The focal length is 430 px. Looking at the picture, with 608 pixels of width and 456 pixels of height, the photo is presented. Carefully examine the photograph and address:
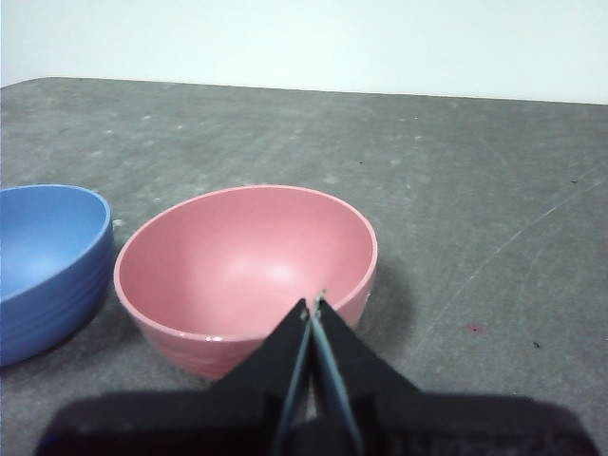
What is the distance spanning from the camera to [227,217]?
31.5 cm

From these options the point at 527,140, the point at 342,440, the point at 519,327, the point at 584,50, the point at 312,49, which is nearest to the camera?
the point at 342,440

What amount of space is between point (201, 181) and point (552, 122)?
0.49 meters

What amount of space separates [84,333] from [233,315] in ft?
0.34

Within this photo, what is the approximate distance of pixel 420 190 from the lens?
0.45m

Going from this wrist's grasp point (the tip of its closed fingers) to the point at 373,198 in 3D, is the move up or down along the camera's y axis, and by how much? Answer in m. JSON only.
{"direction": "up", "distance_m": 0.056}

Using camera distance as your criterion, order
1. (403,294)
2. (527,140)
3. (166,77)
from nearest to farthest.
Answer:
(403,294) → (527,140) → (166,77)

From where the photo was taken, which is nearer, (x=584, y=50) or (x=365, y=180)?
(x=365, y=180)

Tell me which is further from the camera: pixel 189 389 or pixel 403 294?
pixel 403 294

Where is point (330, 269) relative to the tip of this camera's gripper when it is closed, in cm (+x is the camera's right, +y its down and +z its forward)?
(1.3, 0.4, 16.7)

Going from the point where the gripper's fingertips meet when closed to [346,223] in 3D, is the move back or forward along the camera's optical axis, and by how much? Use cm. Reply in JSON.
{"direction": "forward", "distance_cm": 15.3}

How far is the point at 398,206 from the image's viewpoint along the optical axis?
42.7cm

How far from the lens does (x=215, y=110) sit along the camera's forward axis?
70.6cm

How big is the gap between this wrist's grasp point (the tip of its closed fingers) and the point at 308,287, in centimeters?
17.9

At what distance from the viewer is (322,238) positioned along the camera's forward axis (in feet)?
1.01

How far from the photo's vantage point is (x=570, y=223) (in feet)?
1.28

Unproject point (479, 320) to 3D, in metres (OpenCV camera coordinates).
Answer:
(0.115, 0.065, 0.295)

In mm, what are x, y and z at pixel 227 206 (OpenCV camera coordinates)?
(-62, -15, 314)

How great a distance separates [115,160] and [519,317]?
485mm

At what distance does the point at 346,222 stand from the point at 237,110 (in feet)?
1.57

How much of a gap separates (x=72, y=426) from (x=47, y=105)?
2.815 feet

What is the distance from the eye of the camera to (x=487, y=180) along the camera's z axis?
46.9cm

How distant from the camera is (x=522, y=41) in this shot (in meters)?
0.66

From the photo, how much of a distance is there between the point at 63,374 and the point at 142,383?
52 millimetres

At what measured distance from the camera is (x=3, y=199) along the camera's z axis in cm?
32.1

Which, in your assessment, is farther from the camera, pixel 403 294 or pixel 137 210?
pixel 137 210

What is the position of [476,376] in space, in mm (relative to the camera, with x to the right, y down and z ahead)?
(99, 90, 258)
